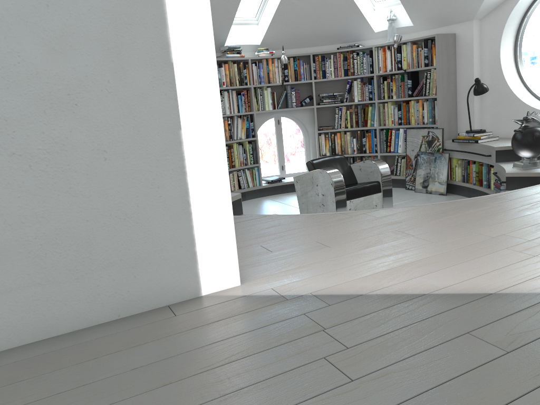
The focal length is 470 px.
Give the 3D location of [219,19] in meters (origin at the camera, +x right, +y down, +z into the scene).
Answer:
(-0.67, -2.22, 6.14)

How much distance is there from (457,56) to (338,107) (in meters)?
1.86

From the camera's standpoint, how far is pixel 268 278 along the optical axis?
190 centimetres

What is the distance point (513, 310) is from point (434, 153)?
5.01 meters

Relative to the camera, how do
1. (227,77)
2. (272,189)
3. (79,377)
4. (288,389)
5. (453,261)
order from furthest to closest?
(272,189), (227,77), (453,261), (79,377), (288,389)

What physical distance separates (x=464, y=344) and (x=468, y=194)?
497 centimetres

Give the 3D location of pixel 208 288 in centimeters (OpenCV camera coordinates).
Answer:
(-24, 38, 179)

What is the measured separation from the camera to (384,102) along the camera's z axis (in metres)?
7.01

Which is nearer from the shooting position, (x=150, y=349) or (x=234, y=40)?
(x=150, y=349)

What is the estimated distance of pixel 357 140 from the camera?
277 inches

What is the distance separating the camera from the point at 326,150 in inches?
281

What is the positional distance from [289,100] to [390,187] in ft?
8.10

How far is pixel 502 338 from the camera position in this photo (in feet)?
4.24

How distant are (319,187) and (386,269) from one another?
3.09 meters

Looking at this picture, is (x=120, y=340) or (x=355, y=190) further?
(x=355, y=190)

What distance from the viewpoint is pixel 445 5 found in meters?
5.78

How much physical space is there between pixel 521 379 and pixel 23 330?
1.45 m

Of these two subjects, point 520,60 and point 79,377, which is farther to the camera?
point 520,60

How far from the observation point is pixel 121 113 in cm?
157

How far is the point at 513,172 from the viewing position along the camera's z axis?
451cm

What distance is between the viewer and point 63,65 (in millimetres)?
1475

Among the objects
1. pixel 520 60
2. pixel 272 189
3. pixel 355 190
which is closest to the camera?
pixel 355 190

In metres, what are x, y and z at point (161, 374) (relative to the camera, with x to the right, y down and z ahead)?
(-0.30, 0.51, 1.27)
